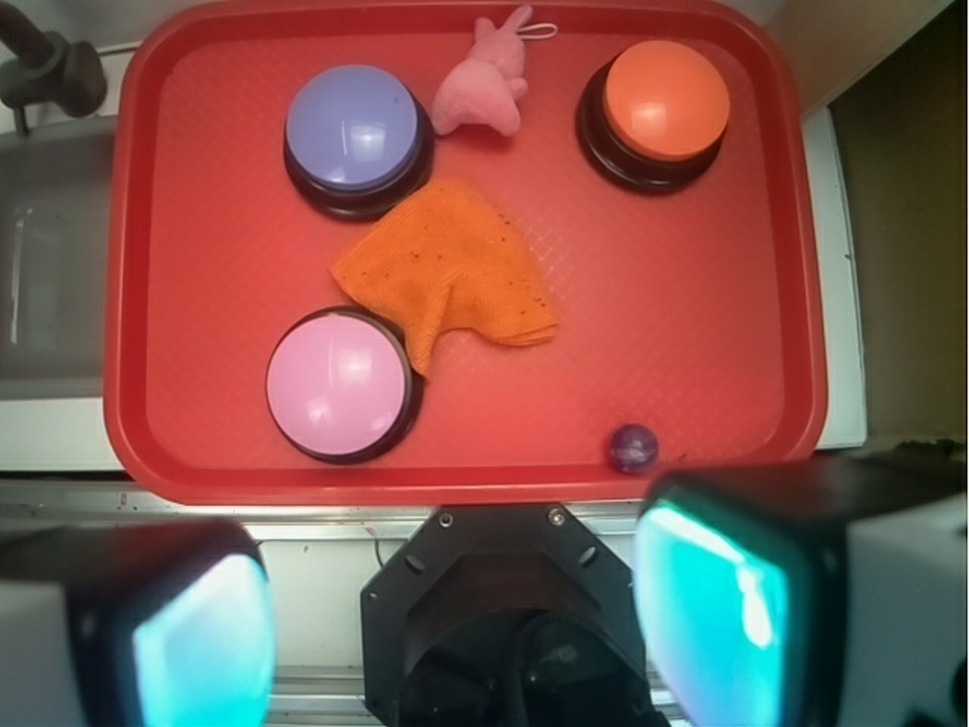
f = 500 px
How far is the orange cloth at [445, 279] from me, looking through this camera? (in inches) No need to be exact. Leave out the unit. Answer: 10
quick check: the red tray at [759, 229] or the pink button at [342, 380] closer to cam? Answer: pink button
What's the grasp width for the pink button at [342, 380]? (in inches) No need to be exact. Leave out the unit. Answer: 3
